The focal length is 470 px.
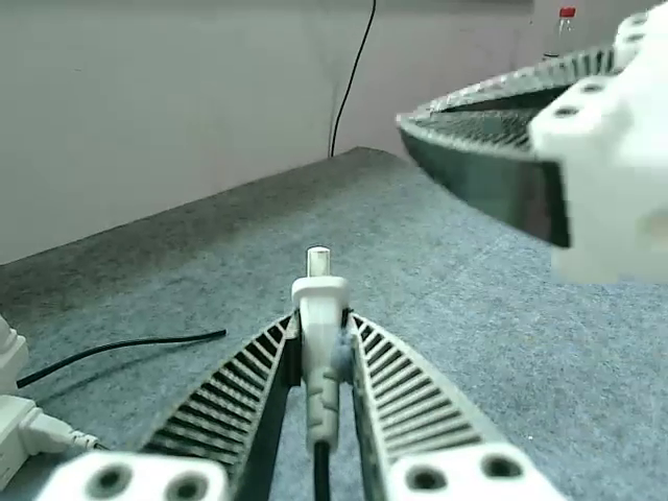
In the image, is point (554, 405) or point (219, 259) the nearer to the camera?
point (554, 405)

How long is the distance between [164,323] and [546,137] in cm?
31.6

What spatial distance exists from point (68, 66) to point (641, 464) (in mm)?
504

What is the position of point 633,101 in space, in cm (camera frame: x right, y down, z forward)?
(6.1, -3.0, 9.6)

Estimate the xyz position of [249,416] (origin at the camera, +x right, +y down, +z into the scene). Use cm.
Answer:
(-1.6, 3.2, 9.1)

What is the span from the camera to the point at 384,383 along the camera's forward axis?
3.91 inches

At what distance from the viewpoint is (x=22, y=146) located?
0.399m

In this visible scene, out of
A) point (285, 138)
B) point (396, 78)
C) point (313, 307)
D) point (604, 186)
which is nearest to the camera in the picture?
point (604, 186)

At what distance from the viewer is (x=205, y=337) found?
0.336 meters

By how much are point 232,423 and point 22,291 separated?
14.73 inches

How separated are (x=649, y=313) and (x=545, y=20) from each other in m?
1.066

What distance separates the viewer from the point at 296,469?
245 mm

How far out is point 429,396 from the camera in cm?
9.5

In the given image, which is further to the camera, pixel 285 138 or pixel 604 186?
pixel 285 138

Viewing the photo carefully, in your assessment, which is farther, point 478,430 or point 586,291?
point 586,291

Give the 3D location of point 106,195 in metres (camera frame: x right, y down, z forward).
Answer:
(-0.225, -0.055, 0.470)

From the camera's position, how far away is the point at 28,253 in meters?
0.430

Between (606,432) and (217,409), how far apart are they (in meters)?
0.271

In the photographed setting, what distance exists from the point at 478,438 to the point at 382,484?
19 millimetres

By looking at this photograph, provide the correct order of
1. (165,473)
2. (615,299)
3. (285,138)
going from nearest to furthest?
(165,473), (615,299), (285,138)

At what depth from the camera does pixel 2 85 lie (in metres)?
0.372

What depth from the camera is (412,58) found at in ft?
2.623

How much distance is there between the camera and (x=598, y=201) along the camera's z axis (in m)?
0.096
